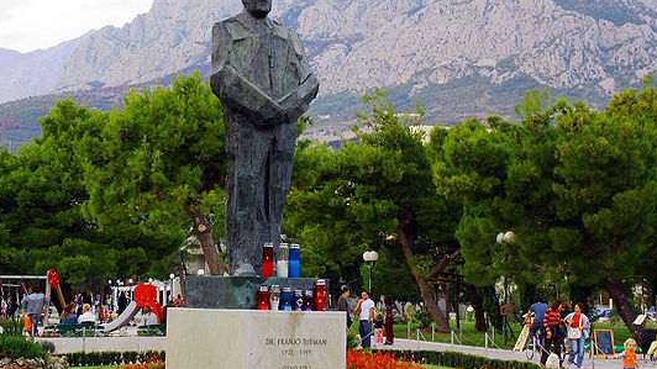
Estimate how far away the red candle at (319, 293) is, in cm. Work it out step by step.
Edges: (320, 279), (320, 311)
Actual size ≈ 26.8 cm
Size in the image = 311 - 279 = 32 px
Focal length ≈ 1150 px
Depth = focal length · actual size / size in the image = 1150 · 26.8 / 32 = 963.1 cm
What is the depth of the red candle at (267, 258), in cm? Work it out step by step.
Edges: (268, 243), (267, 277)
Actual size ≈ 29.3 cm
Size in the image = √((268 - 267)² + (277 - 243)²) = 34 px
Depth = focal length · actual size / size in the image = 1150 · 29.3 / 34 = 991.0 cm
